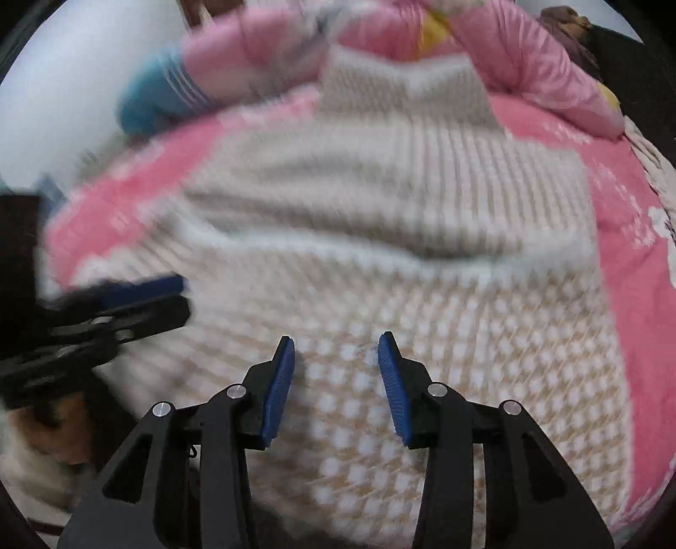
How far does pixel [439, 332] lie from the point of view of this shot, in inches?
Maybe 5.6 inches.
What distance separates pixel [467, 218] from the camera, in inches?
The camera is 6.4 inches from pixel [467, 218].
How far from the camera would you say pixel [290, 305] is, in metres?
Pixel [290, 305] sits about 0.167 metres away.
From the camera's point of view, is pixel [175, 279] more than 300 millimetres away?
nope
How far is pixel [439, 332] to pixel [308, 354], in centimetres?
7.8 centimetres
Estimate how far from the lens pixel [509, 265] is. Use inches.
Depth: 5.9 inches.
